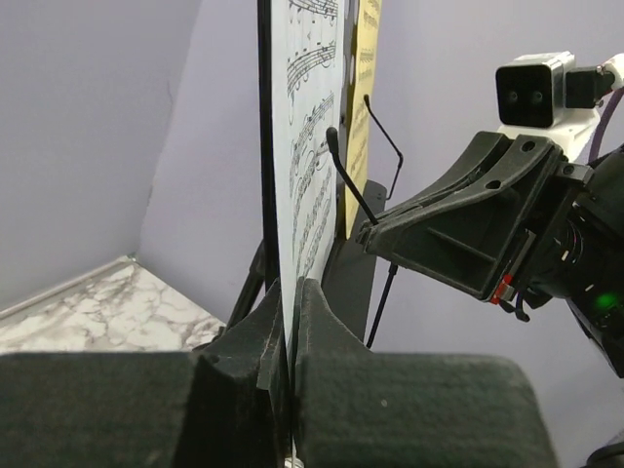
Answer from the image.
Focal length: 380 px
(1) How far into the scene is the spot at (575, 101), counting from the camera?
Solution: I'd say 23.3cm.
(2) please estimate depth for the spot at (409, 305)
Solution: It's 72.4cm away.
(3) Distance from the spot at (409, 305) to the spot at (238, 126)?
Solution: They're about 47.6cm apart.
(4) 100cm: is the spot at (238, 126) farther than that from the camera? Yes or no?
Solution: No.
